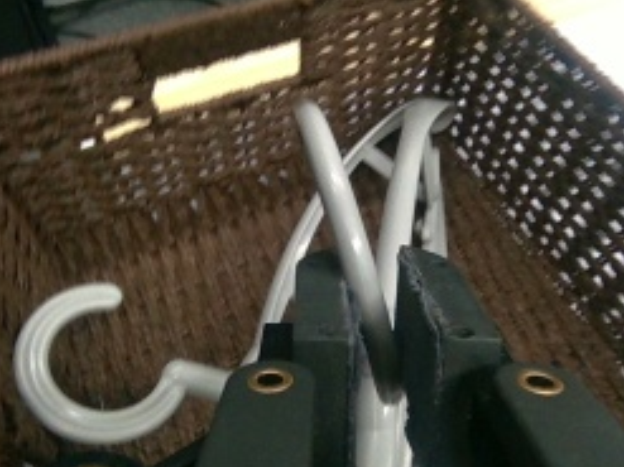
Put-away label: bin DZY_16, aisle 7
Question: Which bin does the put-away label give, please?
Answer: The label gives bin DZY_16.

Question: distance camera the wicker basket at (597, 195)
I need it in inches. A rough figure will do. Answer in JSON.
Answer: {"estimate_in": 10}

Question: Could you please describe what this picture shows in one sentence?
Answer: A dark gripper is holding part of a pale grey plastic item with a curved hook, inside a brown woven basket.

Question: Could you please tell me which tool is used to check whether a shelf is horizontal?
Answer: A spirit level

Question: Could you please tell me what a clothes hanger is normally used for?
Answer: It is used for hanging up clothes.

